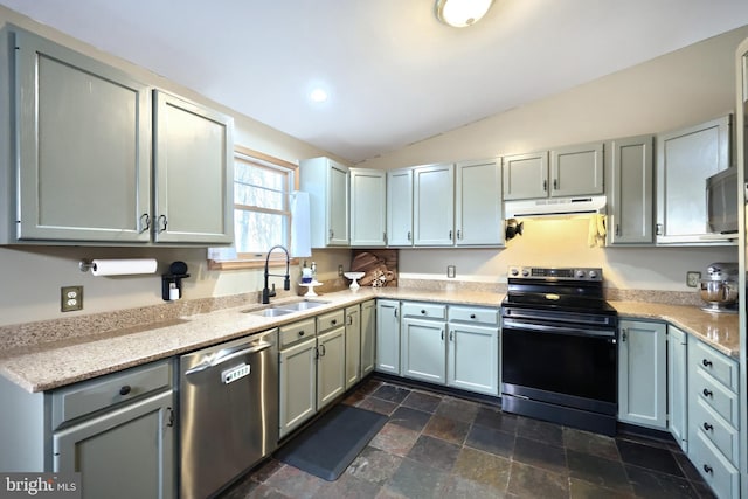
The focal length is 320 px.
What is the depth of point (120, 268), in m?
1.66
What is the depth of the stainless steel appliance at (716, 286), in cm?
227.5
